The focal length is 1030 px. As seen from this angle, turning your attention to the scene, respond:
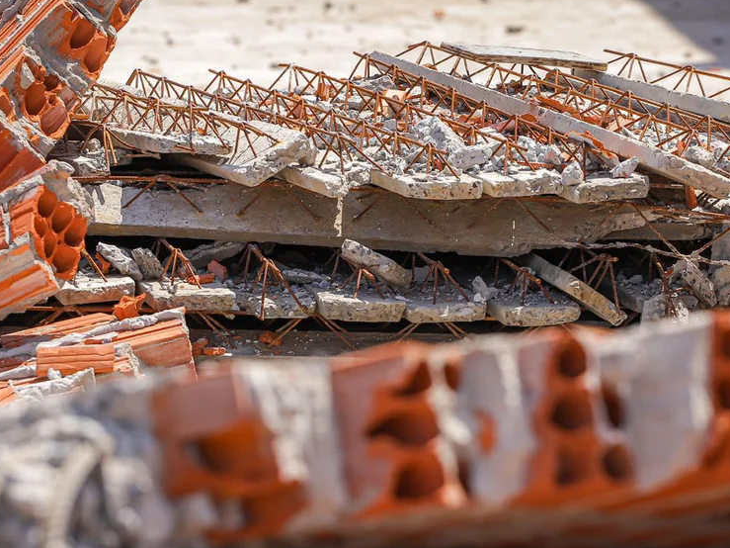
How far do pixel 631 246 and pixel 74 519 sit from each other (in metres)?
6.53

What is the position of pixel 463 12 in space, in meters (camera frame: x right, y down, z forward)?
(1.84, -4.88, 19.40)

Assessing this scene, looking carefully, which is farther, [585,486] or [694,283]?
[694,283]

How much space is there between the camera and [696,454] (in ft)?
10.1

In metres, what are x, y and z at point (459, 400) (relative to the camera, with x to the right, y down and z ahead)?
(0.29, 0.39, 3.22)

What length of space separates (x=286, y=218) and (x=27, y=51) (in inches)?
93.3

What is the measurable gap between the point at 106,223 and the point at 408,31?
11293mm

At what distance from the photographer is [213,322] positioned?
8.09 meters

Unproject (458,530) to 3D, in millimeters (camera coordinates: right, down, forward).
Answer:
(311, 851, 3433)

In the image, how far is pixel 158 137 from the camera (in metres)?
8.21

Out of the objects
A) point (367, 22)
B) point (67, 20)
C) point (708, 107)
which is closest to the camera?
point (67, 20)

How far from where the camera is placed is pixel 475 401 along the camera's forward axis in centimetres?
321

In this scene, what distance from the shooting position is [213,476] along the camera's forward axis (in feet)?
10.3

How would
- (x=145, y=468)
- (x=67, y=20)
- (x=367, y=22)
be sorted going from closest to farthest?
(x=145, y=468) → (x=67, y=20) → (x=367, y=22)

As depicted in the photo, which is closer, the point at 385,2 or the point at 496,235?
the point at 496,235

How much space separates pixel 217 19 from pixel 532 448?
16.5 m

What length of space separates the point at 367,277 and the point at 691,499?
16.6 feet

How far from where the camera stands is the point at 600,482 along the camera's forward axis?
3.11 metres

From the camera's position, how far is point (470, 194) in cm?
784

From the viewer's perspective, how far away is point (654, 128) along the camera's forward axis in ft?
29.7

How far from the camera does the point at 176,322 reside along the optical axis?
674 cm

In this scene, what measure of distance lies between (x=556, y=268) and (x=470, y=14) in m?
11.8

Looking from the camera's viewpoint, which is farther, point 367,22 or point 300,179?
point 367,22
